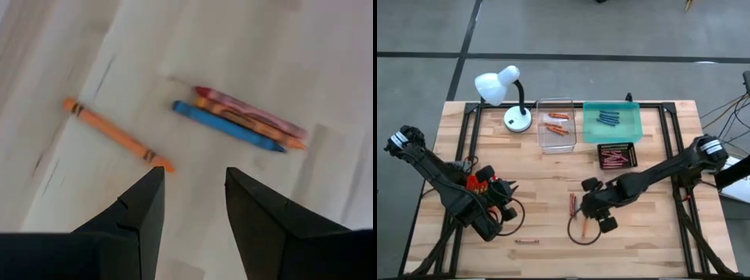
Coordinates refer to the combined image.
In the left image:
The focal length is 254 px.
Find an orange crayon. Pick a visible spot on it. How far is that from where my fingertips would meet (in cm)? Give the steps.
Where the fingertips would meet: pixel (200, 181), depth: about 10.9 cm
Orange crayon: pixel (116, 134), depth: about 18.0 cm
Ahead = object depth - fingertip depth = 18.0 - 10.9 = 7.1 cm
Right of the fingertips: about -5.3 cm
Down from the fingertips: about -2.1 cm
Total distance = sqrt(ahead^2 + right^2 + down^2) = sqrt(7.1^2 + (-5.3)^2 + (-2.1)^2) = 9.1 cm
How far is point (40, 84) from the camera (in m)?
0.18
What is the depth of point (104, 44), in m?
0.19
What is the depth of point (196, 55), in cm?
19.5
